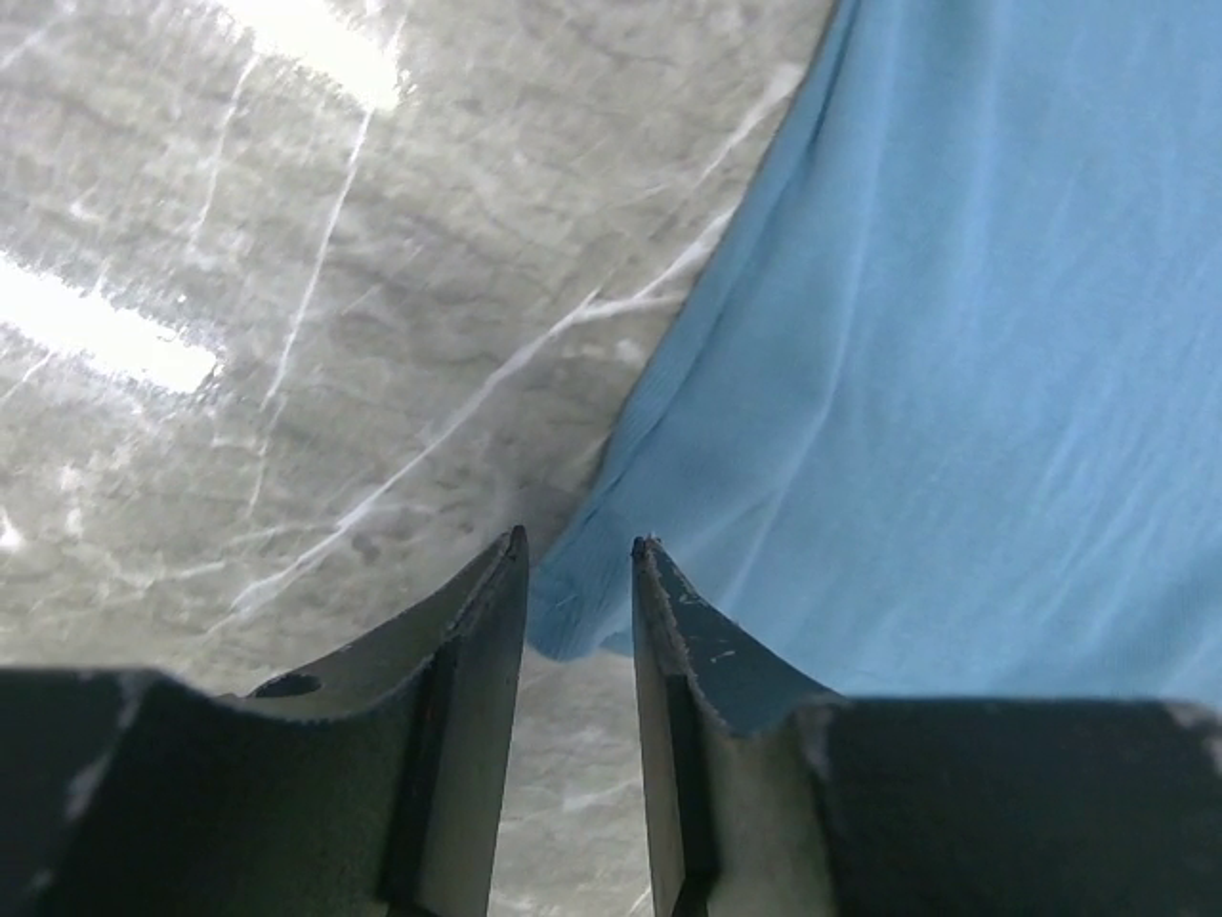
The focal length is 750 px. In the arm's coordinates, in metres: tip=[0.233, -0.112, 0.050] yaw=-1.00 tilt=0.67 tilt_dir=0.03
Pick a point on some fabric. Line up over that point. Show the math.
Fabric: at (919, 438)
Spot straight below the gripper: (522, 484)
Error right in the picture ≈ 0.123 m
Error up in the picture ≈ 0.002 m
Picture right, in the arm's axes = (cos(yaw), sin(yaw)) = (cos(-1.00), sin(-1.00)) = (0.540, -0.841)
Picture up, in the arm's axes = (-sin(yaw), cos(yaw)) = (0.841, 0.540)
Move = error right · picture right + error up · picture up = 0.123 · (0.540, -0.841) + 0.002 · (0.841, 0.540) = (0.068, -0.102) m
Target = tip + move = (0.233, -0.112) + (0.068, -0.102) = (0.301, -0.214) m
Distance to move = √(0.068² + (-0.102)²) = 0.123 m
Lined up before moving (within 0.02 m)? 0.123 ≥ 0.02, so no
